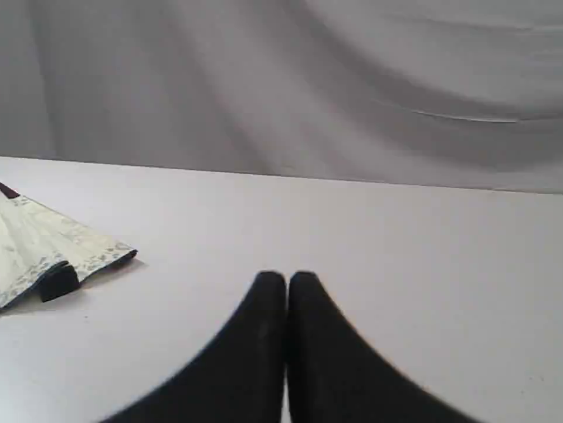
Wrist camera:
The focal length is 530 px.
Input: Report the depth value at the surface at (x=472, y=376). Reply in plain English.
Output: The image puts the surface at (x=472, y=376) at a depth of 39.8cm.
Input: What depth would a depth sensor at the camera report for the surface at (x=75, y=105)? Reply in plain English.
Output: As far as I can tell, the surface at (x=75, y=105) is 143.1cm from the camera.
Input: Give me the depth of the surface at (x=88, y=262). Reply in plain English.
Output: The depth of the surface at (x=88, y=262) is 49.7cm.
